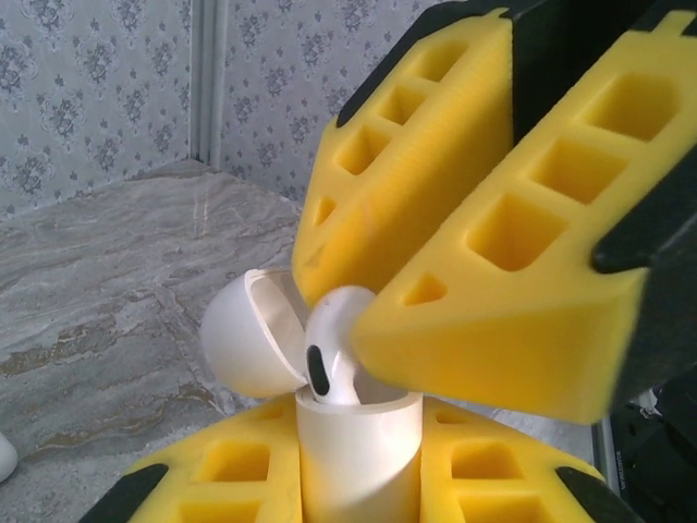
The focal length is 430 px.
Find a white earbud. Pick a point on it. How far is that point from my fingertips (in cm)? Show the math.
Where the fingertips would meet: at (355, 420), depth ≈ 9.3 cm
White earbud: at (338, 302), depth ≈ 6.8 cm
Ahead = object depth - fingertip depth = 6.8 - 9.3 = -2.5 cm
Right of the fingertips ≈ -0.3 cm
Down from the fingertips ≈ -2.8 cm
Straight-line distance = √(ahead² + right² + down²) = √((-2.5)² + (-0.3)² + (-2.8)²) = 3.8 cm
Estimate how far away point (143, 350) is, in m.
0.40
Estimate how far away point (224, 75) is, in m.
0.77
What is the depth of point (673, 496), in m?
0.35
